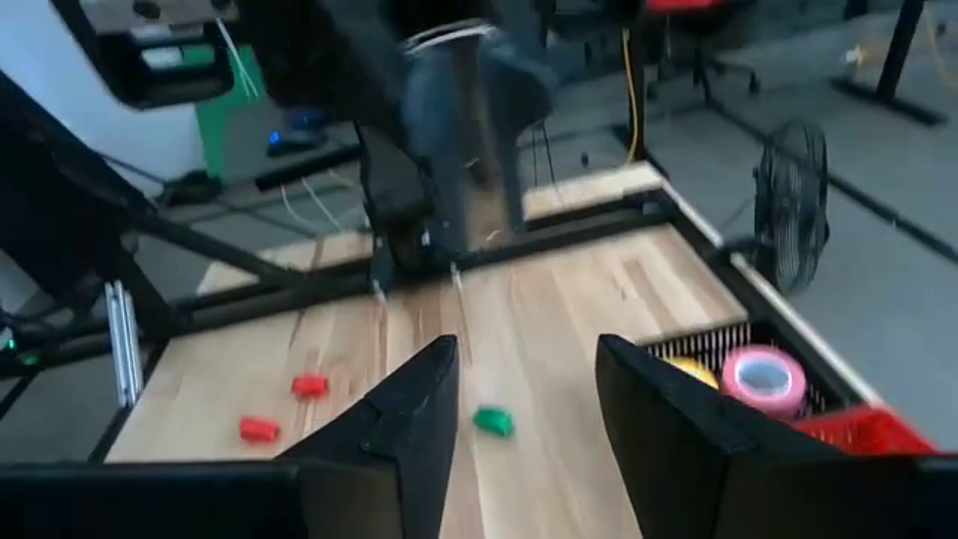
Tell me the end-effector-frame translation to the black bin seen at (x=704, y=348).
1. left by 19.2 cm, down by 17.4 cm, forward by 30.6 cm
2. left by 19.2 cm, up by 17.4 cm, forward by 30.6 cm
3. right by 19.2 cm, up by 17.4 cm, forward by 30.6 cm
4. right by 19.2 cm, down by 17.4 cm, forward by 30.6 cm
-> 4.
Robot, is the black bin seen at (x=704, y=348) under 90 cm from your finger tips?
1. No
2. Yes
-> 2.
